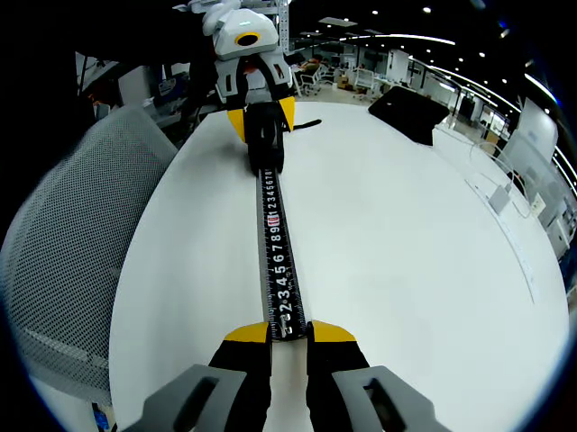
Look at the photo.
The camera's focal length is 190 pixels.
the spot at pixel (316,87) depth (from camera) - 134.6in
the spot at pixel (178,355) → the spot at pixel (289,277) length - 4.3in
the spot at pixel (357,169) or the spot at pixel (178,355) farther away - the spot at pixel (357,169)
depth margin the spot at pixel (379,147) over the spot at pixel (289,277) - 6.3in
